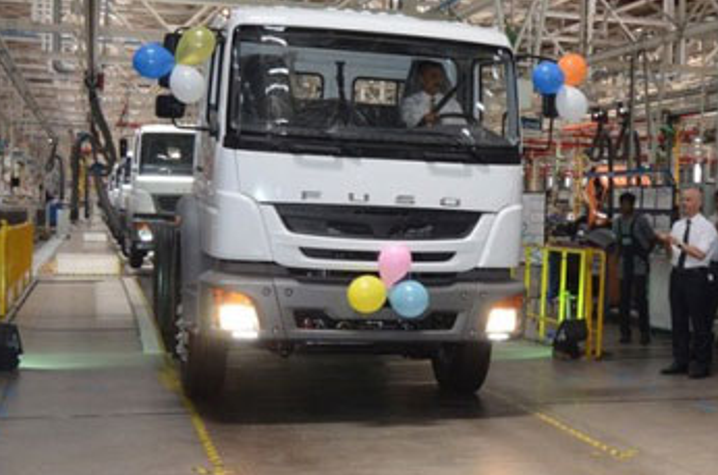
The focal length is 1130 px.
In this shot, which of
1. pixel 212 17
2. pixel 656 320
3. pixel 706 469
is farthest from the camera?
pixel 212 17

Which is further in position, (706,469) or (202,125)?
(202,125)

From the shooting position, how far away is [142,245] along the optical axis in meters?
19.7

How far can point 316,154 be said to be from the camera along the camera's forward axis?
24.7 feet

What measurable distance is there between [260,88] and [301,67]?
0.35m

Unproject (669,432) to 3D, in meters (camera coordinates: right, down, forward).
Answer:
(2.16, 1.36, 7.76)

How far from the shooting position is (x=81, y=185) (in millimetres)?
45140

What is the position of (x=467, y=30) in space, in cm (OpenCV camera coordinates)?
(81, -153, 826)

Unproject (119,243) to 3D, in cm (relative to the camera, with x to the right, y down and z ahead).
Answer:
(-495, 12, 2419)

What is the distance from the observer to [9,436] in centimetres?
762

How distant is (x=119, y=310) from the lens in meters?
15.6

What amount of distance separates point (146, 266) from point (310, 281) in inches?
604

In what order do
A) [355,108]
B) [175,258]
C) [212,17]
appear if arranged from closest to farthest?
1. [355,108]
2. [175,258]
3. [212,17]

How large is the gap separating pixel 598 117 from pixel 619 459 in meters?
13.9

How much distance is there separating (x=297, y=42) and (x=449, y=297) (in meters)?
2.05

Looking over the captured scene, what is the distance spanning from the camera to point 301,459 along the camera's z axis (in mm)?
7014

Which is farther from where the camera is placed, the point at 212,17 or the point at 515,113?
the point at 212,17

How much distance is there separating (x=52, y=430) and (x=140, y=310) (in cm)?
786

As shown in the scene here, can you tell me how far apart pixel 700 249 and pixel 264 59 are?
4.57 meters

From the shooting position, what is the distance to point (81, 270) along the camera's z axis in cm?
2227

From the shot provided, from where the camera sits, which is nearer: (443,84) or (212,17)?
(443,84)

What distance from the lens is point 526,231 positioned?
12.6m

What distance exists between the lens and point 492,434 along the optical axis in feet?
25.3
